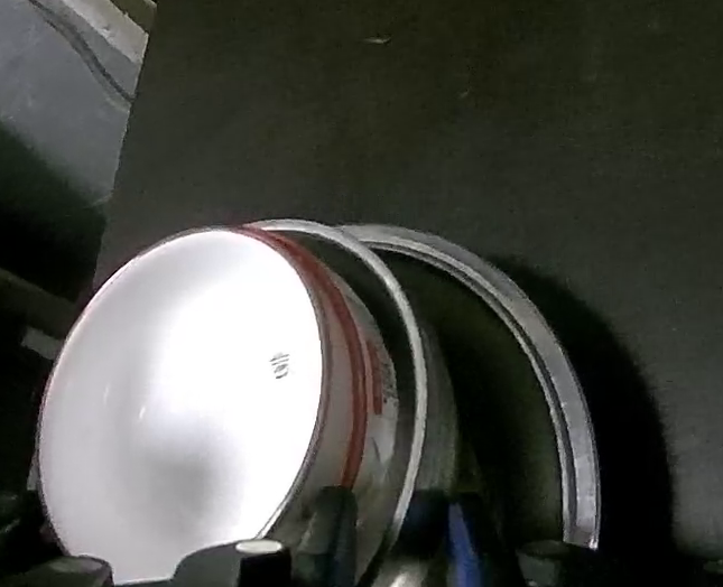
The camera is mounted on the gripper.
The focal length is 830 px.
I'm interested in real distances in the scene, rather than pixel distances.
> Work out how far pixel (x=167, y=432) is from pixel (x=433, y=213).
124 millimeters.
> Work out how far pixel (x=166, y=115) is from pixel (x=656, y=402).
264 millimeters.
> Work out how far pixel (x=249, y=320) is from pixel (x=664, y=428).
106 millimeters.
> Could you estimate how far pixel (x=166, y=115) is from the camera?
374 millimeters.
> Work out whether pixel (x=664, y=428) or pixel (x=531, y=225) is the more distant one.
Pixel (x=531, y=225).
